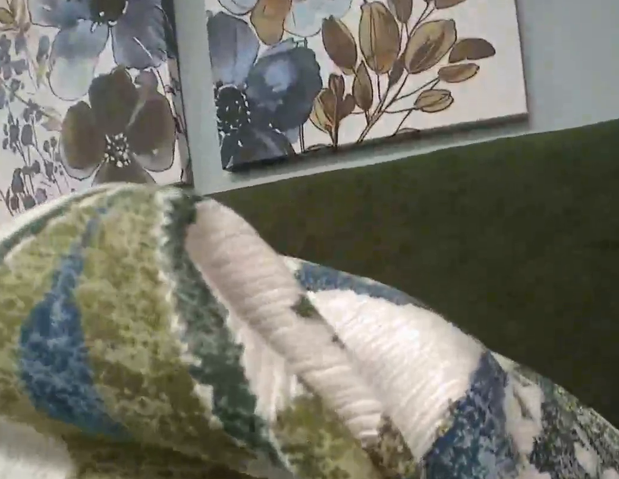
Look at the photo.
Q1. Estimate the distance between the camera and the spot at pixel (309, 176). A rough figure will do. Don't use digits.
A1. Eighty-three centimetres.

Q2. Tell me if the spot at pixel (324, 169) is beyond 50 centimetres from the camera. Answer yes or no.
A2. Yes.

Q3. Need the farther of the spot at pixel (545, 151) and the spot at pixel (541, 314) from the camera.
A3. The spot at pixel (545, 151).

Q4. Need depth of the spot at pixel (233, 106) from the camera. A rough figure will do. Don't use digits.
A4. One hundred twenty-four centimetres.

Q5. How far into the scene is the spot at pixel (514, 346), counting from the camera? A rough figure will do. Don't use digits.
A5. Fifty-nine centimetres.

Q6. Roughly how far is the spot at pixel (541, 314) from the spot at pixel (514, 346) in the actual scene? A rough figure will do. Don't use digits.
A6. Five centimetres.

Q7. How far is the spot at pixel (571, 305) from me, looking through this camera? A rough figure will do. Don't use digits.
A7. Fifty-nine centimetres.

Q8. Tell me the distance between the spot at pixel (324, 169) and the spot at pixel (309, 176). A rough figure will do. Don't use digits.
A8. Thirty-six centimetres.

